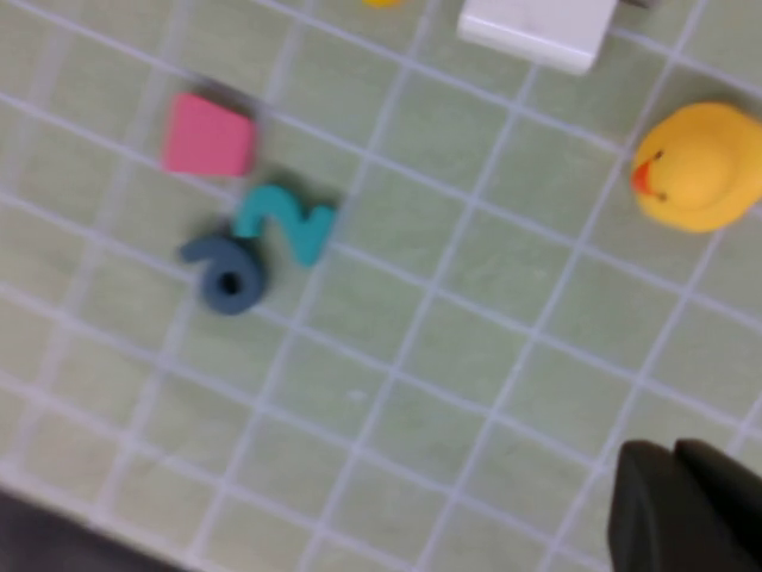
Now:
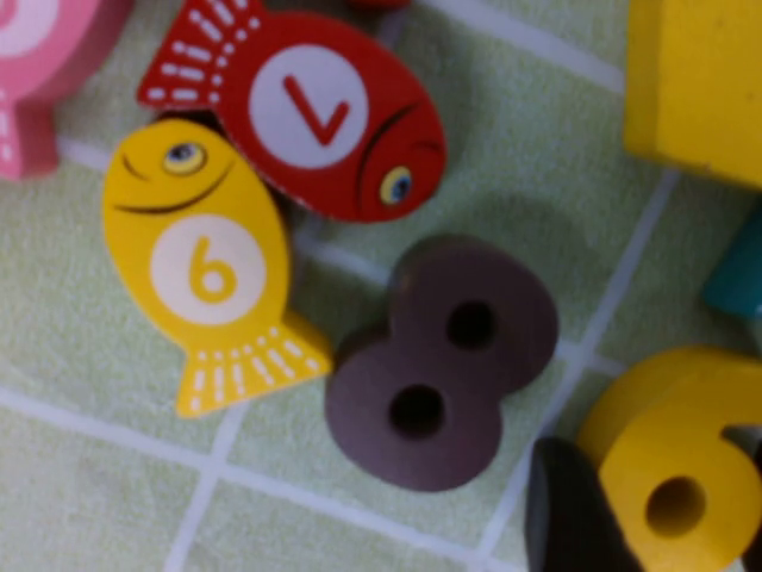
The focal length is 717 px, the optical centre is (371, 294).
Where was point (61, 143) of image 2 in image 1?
out of view
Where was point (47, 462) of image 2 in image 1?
out of view
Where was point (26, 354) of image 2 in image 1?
out of view
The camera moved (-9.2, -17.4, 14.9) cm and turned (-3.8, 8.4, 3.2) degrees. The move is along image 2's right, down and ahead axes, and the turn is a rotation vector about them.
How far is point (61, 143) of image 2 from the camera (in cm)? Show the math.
In image 1: out of view, so can't triangulate
Depth: about 10.8 cm
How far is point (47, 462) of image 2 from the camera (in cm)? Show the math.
In image 1: out of view, so can't triangulate
Depth: about 11.9 cm
